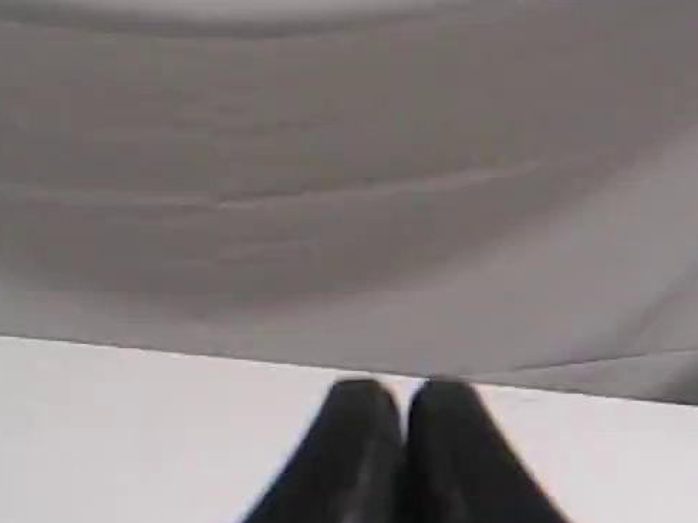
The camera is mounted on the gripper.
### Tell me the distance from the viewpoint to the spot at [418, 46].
Roughly 86.9 centimeters from the viewpoint.

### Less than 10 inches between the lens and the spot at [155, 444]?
No

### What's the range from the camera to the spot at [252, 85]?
About 86.1 centimeters from the camera.

